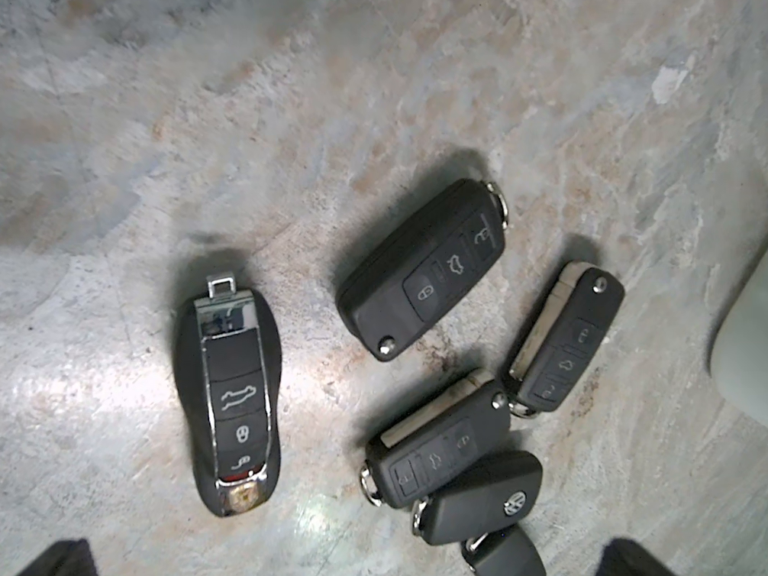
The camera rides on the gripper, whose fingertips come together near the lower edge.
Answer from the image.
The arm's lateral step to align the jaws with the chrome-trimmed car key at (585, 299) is 3.9 inches to the right.
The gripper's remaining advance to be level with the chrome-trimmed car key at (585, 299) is 4.7 inches.
